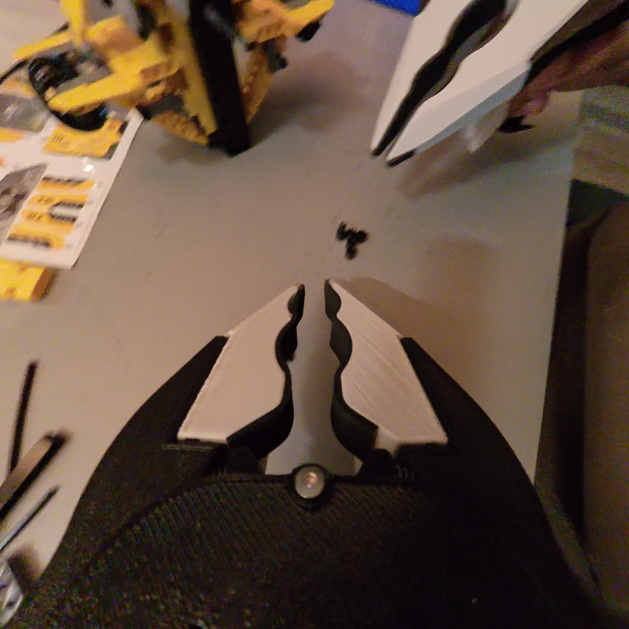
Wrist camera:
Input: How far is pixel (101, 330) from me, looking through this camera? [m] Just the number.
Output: 0.169
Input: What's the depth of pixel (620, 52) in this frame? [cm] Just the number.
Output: 15.3
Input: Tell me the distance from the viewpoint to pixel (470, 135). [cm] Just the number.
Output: 15.4
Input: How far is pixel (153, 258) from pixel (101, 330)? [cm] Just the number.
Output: 5.7
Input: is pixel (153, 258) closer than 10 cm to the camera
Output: No
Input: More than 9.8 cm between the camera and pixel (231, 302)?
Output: Yes
